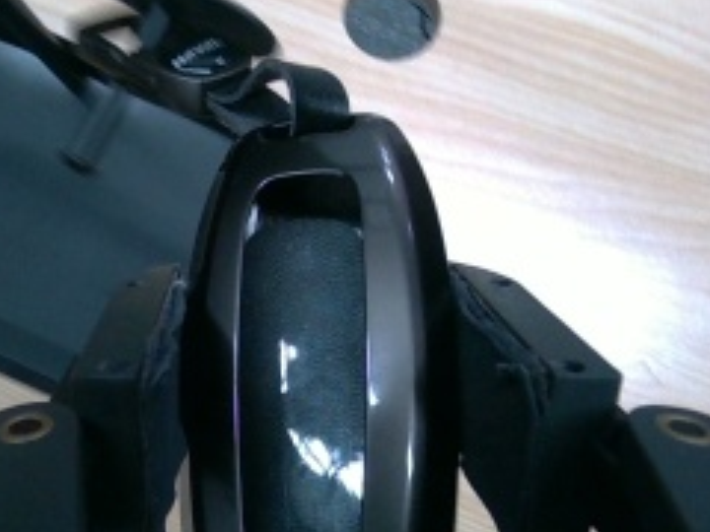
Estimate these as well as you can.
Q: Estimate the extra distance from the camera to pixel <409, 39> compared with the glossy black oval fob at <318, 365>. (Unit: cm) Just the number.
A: 24.5
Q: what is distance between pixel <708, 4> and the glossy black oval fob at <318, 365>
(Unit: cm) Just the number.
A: 34.9
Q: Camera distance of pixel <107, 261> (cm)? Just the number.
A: 30.2
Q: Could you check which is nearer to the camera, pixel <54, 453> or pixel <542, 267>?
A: pixel <54, 453>
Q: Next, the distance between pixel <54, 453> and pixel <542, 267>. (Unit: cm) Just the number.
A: 29.2
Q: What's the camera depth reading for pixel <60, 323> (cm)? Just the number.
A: 29.7
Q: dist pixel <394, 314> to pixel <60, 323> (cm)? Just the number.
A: 25.7
